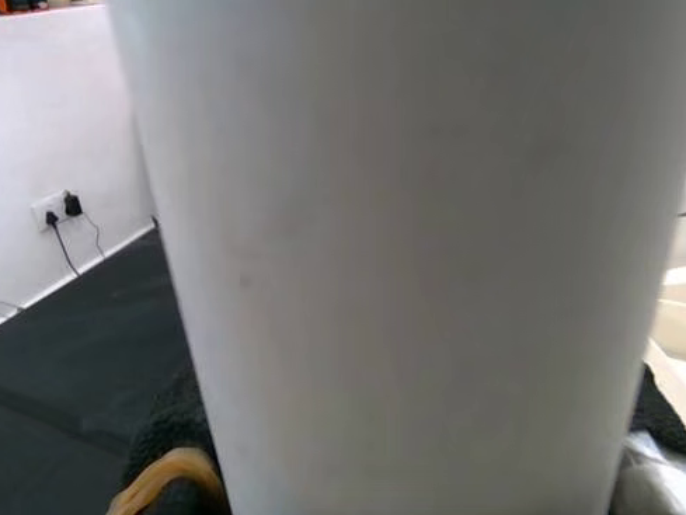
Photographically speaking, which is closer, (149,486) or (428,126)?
(428,126)

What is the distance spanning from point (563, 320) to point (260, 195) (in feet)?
0.101

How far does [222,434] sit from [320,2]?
0.155 ft

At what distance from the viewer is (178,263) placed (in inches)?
2.39

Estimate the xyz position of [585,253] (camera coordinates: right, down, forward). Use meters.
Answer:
(0.022, 0.000, 0.052)

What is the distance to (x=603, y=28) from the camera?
0.044m

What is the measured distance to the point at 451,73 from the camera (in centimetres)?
4.2

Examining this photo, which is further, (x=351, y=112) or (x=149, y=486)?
(x=149, y=486)

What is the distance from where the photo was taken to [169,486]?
64 mm

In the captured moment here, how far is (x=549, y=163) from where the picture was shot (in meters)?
0.047

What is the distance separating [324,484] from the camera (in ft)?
0.205

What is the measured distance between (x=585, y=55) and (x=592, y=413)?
0.038 m

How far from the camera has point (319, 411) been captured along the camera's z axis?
58 millimetres

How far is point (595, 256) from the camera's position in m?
0.052

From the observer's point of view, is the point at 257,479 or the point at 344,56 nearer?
the point at 344,56

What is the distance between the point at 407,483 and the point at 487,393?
0.014 metres

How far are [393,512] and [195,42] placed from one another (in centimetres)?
5.3

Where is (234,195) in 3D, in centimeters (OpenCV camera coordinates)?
(-1.0, -0.6, 5.1)

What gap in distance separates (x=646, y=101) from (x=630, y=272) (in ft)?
0.055

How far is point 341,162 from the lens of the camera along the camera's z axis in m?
0.046

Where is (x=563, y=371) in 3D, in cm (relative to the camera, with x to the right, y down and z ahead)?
(2.2, 1.1, 5.7)
